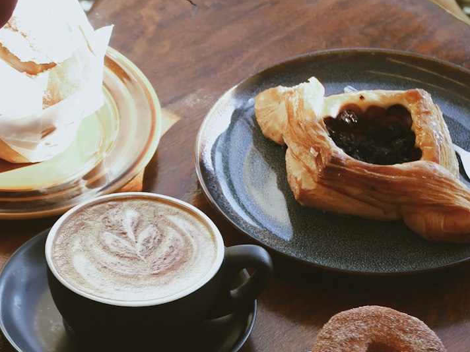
> Where along the depth axis is the stacked plate near column 67, row 171, counting from the camera? Measure in centimetres. Use a full sentence.
In camera coordinates, the stacked plate near column 67, row 171 has a depth of 97.2 cm.
> What depth would a depth sensor at the camera report for the spot at pixel column 366, row 249? Measure in centimetres. Use a full sentence.
In this image, the depth of the spot at pixel column 366, row 249 is roughly 91.1 cm.
> What depth would a depth sensor at the camera report for the black ceramic mug? Measure in centimetres. Use a full sentence.
The distance between the lens and the black ceramic mug is 81.7 cm.
> Distance of the stacked plate near column 67, row 171 relative to the pastry in paper wrapper near column 39, row 70? Measure in centimetres. Use a full sentence.
The 3D distance between the pastry in paper wrapper near column 39, row 70 and the stacked plate near column 67, row 171 comes to 6.5 cm.
> Tell me how far into the scene the pastry in paper wrapper near column 39, row 70 sits, measured from the camera. Measure in centimetres. Use a full sentence.
From where the picture was taken, the pastry in paper wrapper near column 39, row 70 is about 95.6 cm away.
> Quick one: depth of the spot at pixel column 363, row 183? Measure in centimetres. Use a full sentence.
Relative to the camera, the spot at pixel column 363, row 183 sits at a depth of 92.5 cm.
> What's the spatial distance between the spot at pixel column 366, row 249 and the black ceramic mug near column 146, row 269? Measure in centimetres. Use a full sentence.
The estimated distance from the black ceramic mug near column 146, row 269 to the spot at pixel column 366, row 249 is 16.2 cm.
